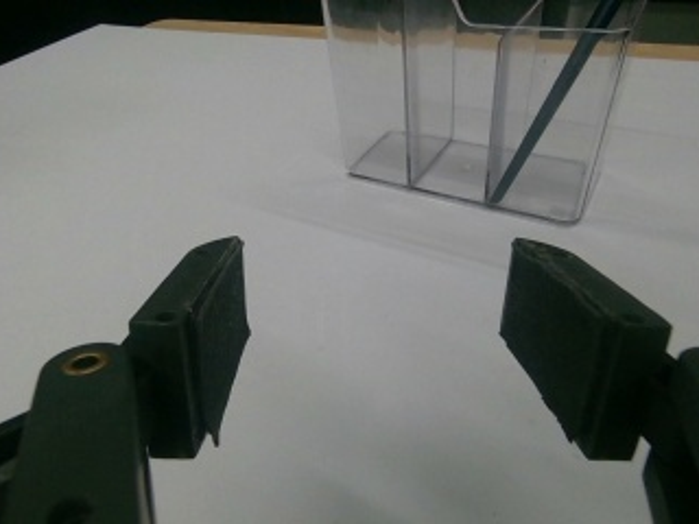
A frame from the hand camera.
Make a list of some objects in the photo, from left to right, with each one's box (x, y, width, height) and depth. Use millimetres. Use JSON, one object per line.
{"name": "clear plastic pen holder", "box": [323, 0, 321, 223], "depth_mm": 199}
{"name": "dark blue pencil", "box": [489, 0, 134, 203], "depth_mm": 184}

